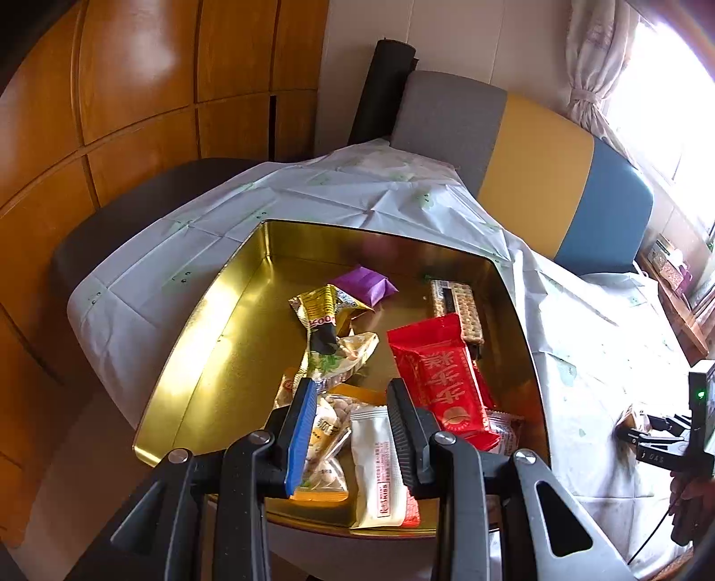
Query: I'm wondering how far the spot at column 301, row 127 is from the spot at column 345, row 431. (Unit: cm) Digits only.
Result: 137.2
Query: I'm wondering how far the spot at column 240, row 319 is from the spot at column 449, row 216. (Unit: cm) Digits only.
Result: 38.9
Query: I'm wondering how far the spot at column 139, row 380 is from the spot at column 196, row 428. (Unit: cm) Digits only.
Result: 8.5
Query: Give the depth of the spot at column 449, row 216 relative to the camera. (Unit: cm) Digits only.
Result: 45.0
